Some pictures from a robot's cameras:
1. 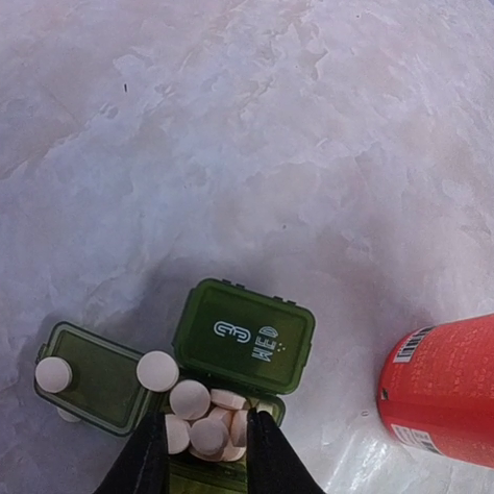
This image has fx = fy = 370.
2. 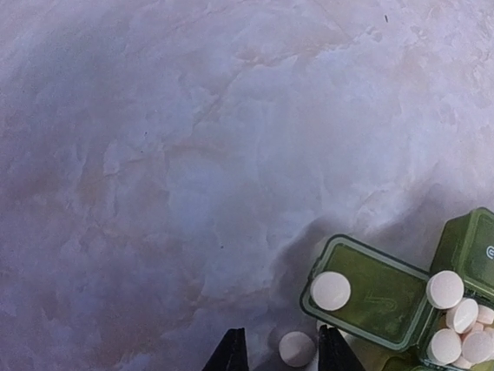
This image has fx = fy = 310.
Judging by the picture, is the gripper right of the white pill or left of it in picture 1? Right
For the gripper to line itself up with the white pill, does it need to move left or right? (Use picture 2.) Right
